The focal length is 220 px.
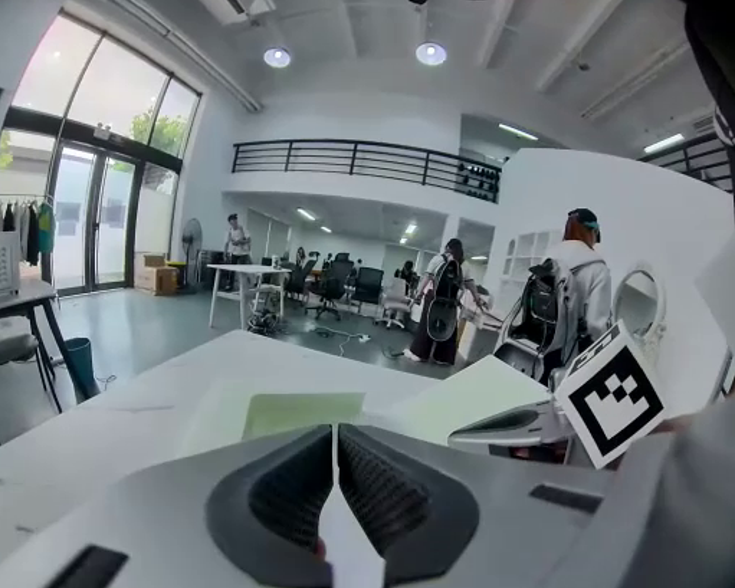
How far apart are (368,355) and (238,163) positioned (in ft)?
20.87

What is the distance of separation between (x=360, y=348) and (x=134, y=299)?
13.497ft

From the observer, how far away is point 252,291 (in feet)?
9.24

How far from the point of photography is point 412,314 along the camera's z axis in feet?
14.62

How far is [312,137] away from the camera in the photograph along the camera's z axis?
4995mm

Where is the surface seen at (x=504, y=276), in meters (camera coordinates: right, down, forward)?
(2.286, -0.323, 3.449)

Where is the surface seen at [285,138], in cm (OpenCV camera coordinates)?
(-205.0, -425.4, 503.7)

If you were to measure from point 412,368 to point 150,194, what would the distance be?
6218 mm

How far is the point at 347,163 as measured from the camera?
16.443ft

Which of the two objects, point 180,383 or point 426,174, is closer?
point 180,383

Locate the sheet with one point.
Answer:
[355,574]

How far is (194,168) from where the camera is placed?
3974mm

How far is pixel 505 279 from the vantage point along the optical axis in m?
3.38

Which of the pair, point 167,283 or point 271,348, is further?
point 167,283

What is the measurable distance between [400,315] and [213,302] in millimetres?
3747

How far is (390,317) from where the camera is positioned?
4820mm

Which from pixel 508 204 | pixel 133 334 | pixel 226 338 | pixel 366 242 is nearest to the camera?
pixel 226 338

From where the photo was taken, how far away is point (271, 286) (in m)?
3.52
